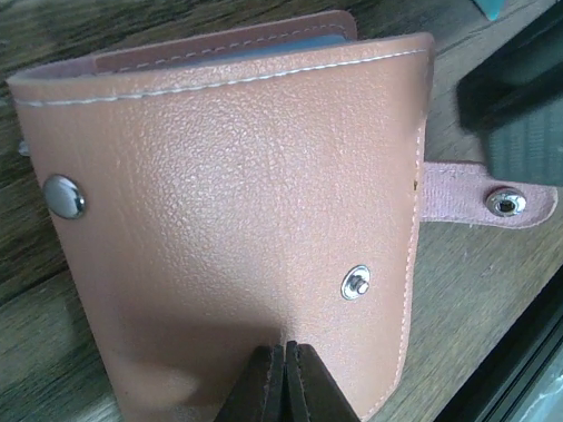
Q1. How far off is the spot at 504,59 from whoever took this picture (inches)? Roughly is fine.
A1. 4 in.

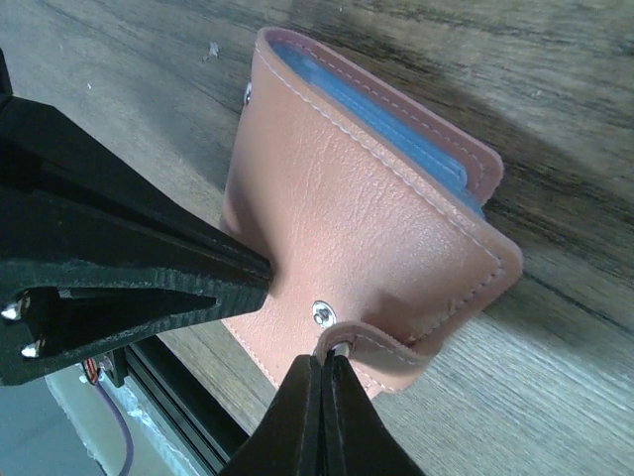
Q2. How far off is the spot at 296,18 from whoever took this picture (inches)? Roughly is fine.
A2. 4 in.

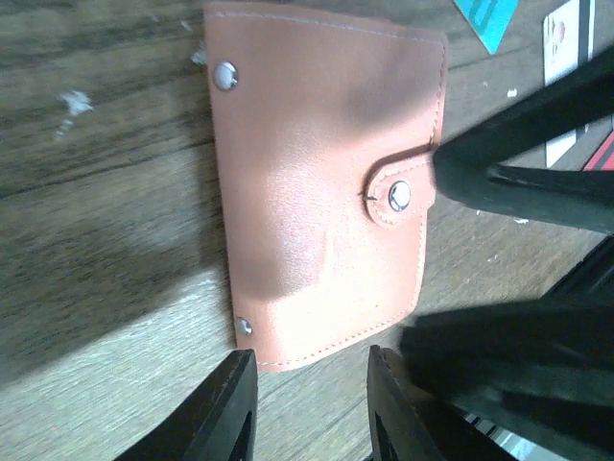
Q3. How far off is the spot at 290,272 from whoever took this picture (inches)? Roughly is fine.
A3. 4 in.

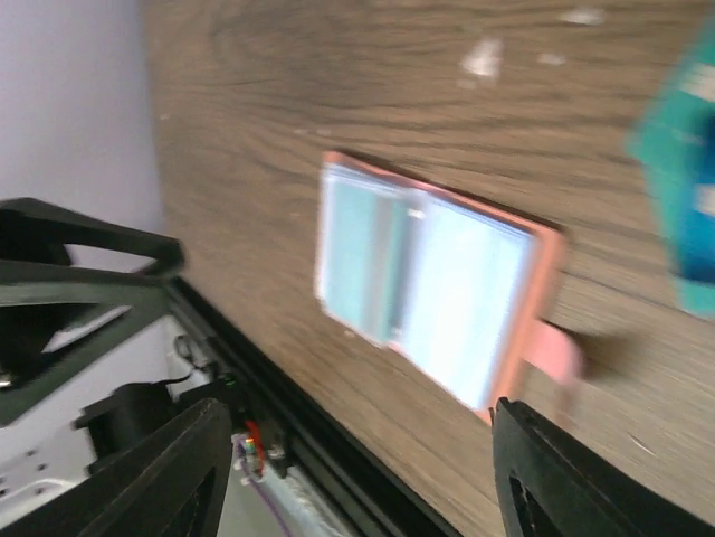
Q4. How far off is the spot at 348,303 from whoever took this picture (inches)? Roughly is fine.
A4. 11 in.

